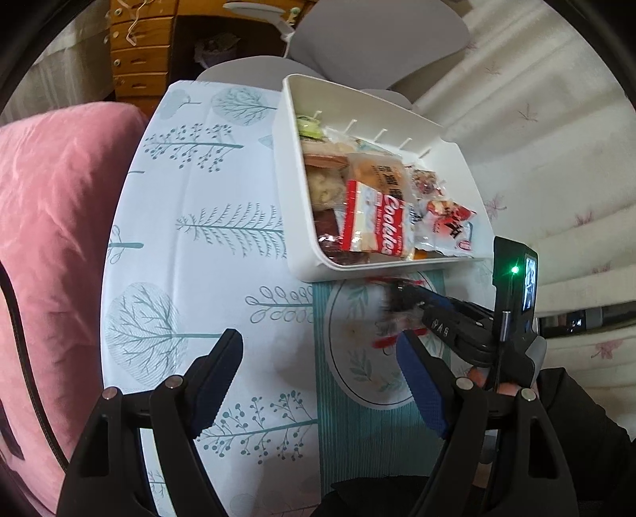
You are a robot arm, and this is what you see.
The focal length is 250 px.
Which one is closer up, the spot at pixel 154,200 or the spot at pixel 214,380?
spot at pixel 214,380
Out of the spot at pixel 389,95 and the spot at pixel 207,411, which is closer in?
spot at pixel 207,411
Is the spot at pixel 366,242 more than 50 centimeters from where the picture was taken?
Nope.
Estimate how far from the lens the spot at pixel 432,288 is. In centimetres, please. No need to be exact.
34
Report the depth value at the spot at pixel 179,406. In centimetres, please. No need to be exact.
6
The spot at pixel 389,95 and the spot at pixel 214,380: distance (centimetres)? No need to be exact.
59
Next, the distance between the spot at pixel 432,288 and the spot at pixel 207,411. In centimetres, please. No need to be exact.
34
